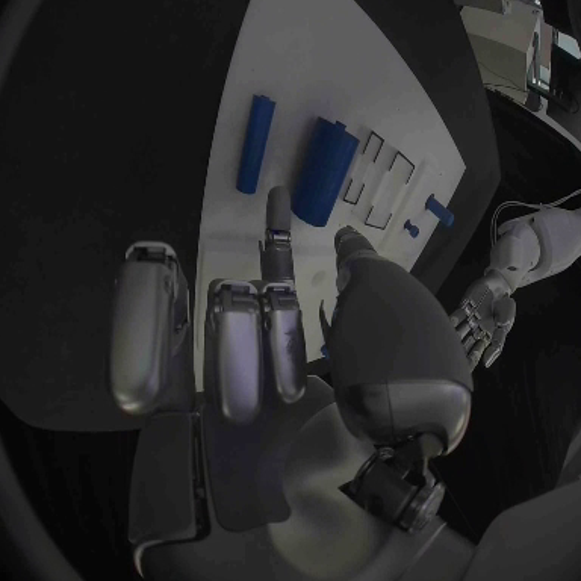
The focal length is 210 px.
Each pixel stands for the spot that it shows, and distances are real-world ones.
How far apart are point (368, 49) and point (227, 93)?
0.353ft

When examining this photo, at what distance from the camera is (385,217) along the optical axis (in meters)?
0.198

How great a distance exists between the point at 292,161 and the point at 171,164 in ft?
0.272

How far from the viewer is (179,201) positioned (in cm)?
12.0

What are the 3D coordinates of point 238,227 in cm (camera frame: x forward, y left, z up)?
(14.8, 4.0, 3.7)

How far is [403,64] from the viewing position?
11.3cm

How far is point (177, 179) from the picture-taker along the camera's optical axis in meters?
0.111

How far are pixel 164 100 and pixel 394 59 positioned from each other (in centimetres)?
17.5

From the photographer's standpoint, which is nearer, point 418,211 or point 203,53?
point 203,53

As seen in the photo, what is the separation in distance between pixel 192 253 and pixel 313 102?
0.411ft

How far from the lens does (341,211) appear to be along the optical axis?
0.616ft

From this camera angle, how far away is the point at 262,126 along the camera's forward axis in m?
0.100

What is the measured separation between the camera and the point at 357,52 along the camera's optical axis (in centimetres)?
9.8

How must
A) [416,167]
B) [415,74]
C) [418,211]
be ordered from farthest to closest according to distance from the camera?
[418,211] → [416,167] → [415,74]

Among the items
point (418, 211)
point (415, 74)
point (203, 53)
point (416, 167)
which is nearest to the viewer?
point (203, 53)

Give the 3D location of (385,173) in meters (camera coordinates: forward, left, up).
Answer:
(0.164, -0.088, 0.087)

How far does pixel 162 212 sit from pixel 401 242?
0.977 feet

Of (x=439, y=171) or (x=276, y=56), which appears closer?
(x=276, y=56)

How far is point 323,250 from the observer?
20.1cm

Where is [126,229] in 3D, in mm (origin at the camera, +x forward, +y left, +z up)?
(112, 114, 30)

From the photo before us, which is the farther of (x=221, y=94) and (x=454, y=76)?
(x=454, y=76)

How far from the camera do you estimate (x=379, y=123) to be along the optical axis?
141 millimetres

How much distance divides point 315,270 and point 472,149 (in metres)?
0.347
